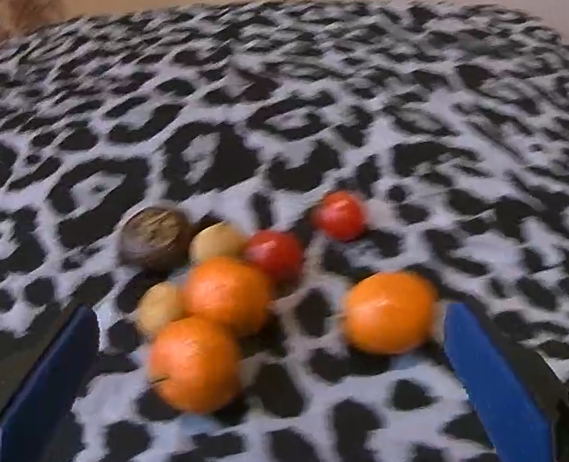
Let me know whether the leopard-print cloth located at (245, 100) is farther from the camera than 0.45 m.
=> Nope.
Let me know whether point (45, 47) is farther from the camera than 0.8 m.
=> Nope.
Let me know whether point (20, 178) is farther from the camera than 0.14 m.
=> Yep.
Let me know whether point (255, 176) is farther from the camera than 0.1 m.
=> Yep.
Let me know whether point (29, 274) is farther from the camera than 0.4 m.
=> Nope.
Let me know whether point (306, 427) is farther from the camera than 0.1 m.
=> Yep.
